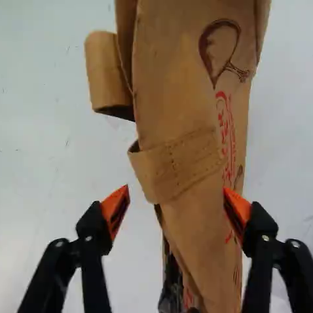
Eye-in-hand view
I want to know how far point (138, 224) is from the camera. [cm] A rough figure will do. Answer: 42cm
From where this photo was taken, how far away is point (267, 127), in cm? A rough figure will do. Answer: 30cm
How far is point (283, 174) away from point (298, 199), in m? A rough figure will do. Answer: 0.08m
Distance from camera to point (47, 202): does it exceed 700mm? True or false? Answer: false
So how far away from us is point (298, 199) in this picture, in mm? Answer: 315mm
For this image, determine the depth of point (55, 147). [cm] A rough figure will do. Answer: 41cm
